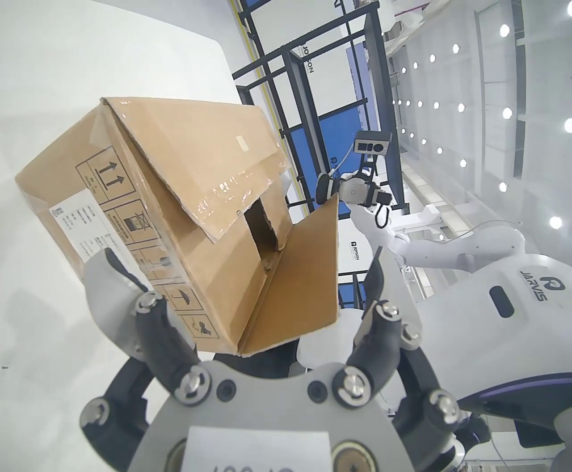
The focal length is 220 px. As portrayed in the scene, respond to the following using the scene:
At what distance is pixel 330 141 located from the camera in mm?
2863

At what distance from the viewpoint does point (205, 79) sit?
515 mm

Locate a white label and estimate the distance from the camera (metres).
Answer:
[73, 219], 0.179 metres

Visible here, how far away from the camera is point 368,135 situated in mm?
405

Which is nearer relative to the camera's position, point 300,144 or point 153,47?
point 153,47

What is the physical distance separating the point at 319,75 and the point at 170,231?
3.15 metres

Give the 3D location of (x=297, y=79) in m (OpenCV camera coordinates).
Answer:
(0.103, -0.684, 0.890)

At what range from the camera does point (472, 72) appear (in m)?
3.72

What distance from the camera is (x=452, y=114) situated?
453.2 cm

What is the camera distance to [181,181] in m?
0.15

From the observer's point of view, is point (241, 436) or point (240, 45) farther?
point (240, 45)

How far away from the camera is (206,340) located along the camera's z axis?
8.36 inches

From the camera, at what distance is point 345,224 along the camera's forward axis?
3.47 metres

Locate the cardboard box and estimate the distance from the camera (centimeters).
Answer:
[134, 210], 15.0 centimeters

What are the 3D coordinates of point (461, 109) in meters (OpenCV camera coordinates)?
(4.028, -2.783, 4.253)

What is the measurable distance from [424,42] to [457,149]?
2660 millimetres

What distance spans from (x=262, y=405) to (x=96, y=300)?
2.65 inches

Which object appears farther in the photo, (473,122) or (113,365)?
(473,122)

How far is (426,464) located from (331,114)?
10.500 ft
